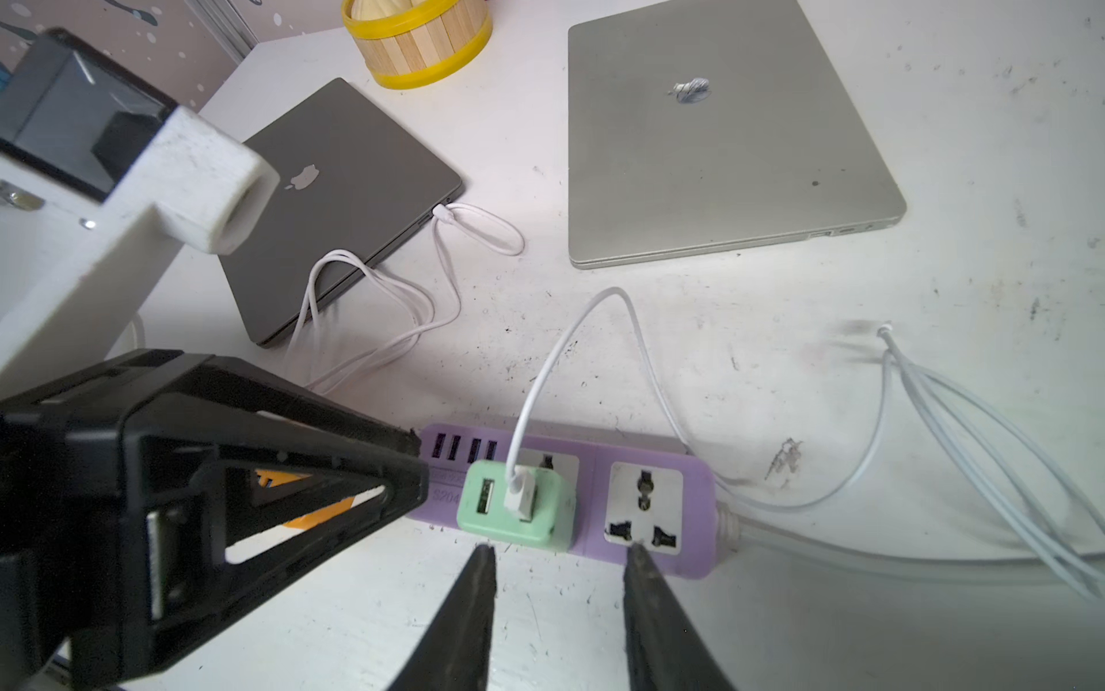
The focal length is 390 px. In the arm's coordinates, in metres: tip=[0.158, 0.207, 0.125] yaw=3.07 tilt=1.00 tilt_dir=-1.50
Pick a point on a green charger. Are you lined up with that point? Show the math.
Green charger: at (485, 516)
Going straight down, the gripper lands at: (605, 572)
Gap right in the image ≈ -0.038 m
Gap up in the image ≈ 0.017 m
Image right, in the arm's axes = (cos(yaw), sin(yaw)) = (cos(3.07), sin(3.07)) = (-0.997, 0.072)
Image up, in the arm's axes = (-sin(yaw), cos(yaw)) = (-0.072, -0.997)
Move = gap right · image right + gap up · image up = -0.038 · (-0.997, 0.072) + 0.017 · (-0.072, -0.997) = (0.037, -0.020) m
Target = tip + move = (0.158, 0.207) + (0.037, -0.020) = (0.195, 0.187) m
Length of the move = √(0.037² + (-0.020)²) = 0.042 m
Lined up (within 0.02 m)? 0.042 ≥ 0.02, so no
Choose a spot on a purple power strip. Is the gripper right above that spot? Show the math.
Purple power strip: at (466, 442)
Going straight down, the gripper lands at: (605, 572)
Gap right in the image ≈ -0.069 m
Gap up in the image ≈ 0.058 m
Image right, in the arm's axes = (cos(yaw), sin(yaw)) = (cos(3.07), sin(3.07)) = (-0.997, 0.072)
Image up, in the arm's axes = (-sin(yaw), cos(yaw)) = (-0.072, -0.997)
Move = gap right · image right + gap up · image up = -0.069 · (-0.997, 0.072) + 0.058 · (-0.072, -0.997) = (0.065, -0.063) m
Target = tip + move = (0.158, 0.207) + (0.065, -0.063) = (0.223, 0.144) m
Length of the move = √(0.065² + (-0.063)²) = 0.091 m
Lined up (within 0.02 m)? 0.091 ≥ 0.02, so no
